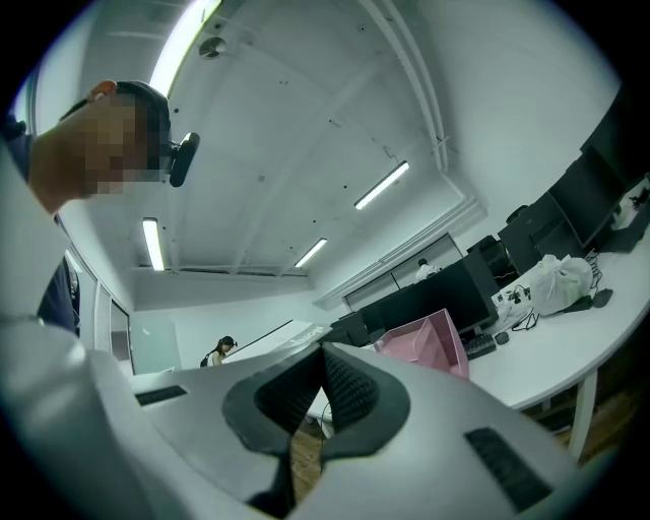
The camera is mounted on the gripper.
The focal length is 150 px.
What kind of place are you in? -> You are in an office-like room with desks and computers.
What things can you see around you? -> Monitors, keyboard, mouse, pink container, white plastic bag, people, ceiling lights
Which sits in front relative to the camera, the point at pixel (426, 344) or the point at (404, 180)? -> The point at pixel (426, 344) is closest.
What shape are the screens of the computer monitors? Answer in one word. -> Rectangular
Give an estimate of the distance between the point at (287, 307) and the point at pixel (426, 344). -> Best guess: 3.98m.
